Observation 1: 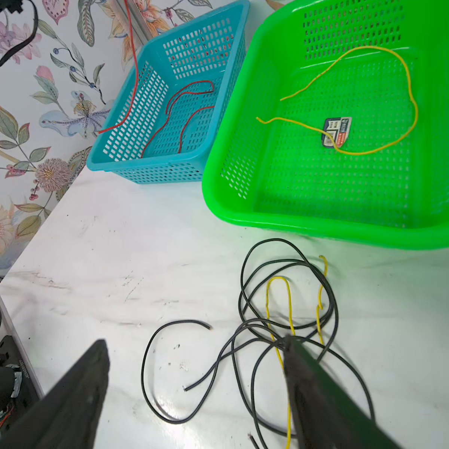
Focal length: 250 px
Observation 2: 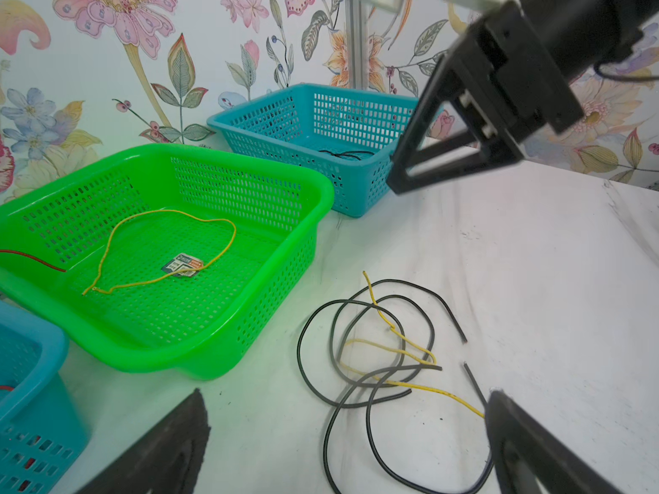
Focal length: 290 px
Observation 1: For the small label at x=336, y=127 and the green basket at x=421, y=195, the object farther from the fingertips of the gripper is the small label.
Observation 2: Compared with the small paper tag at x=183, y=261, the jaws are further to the right in the image.
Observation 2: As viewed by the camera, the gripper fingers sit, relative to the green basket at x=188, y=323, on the right.
